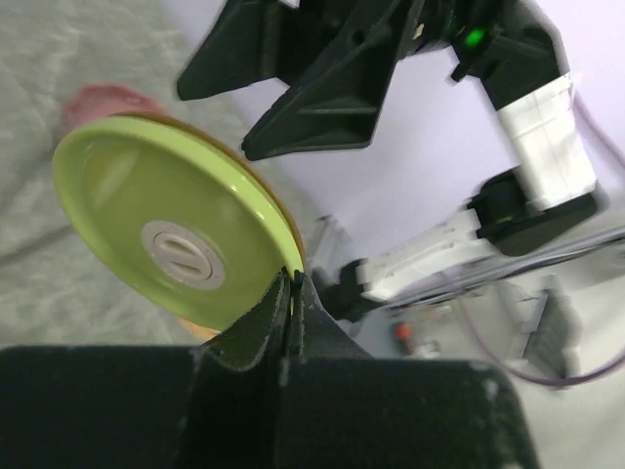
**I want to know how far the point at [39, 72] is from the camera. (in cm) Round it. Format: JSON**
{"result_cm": 45}

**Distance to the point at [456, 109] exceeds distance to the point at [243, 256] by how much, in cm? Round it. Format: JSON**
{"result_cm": 58}

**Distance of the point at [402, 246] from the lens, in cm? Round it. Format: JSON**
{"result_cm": 59}

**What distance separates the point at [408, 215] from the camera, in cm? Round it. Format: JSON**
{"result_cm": 89}

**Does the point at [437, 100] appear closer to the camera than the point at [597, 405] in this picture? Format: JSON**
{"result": true}

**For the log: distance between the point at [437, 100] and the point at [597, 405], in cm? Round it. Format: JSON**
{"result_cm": 78}

